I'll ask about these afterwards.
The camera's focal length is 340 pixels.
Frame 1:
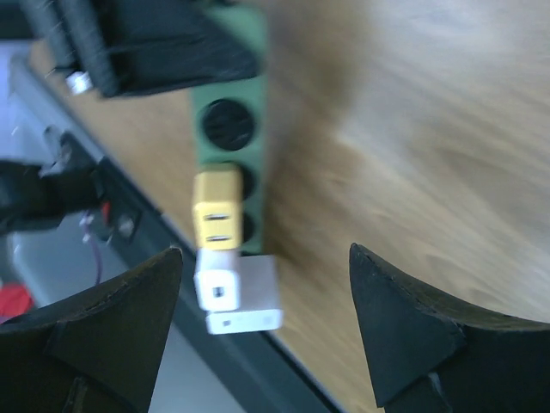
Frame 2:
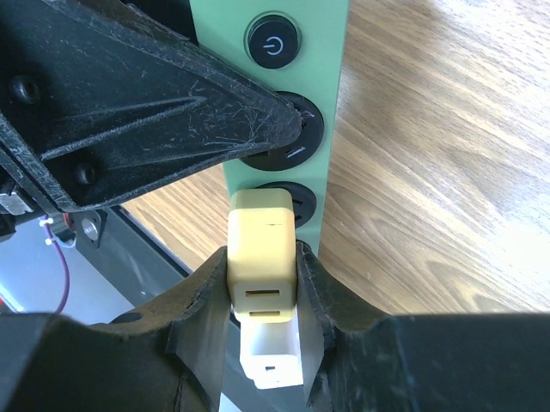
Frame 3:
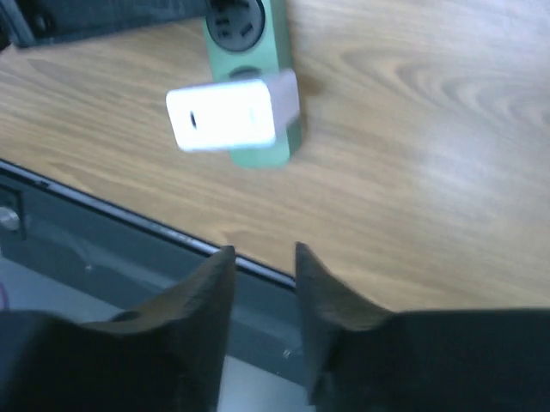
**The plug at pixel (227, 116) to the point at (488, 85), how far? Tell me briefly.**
roughly 15.9 cm

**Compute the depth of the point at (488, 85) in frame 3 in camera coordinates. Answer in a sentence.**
It's roughly 20.3 cm from the lens.

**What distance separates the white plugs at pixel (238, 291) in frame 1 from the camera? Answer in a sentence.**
The camera is 24.0 cm from the white plugs at pixel (238, 291) in frame 1.

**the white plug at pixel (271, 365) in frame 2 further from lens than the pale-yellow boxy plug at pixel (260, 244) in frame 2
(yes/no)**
yes

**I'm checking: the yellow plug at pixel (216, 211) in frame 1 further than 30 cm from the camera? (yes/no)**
no

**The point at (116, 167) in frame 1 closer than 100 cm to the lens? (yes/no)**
yes

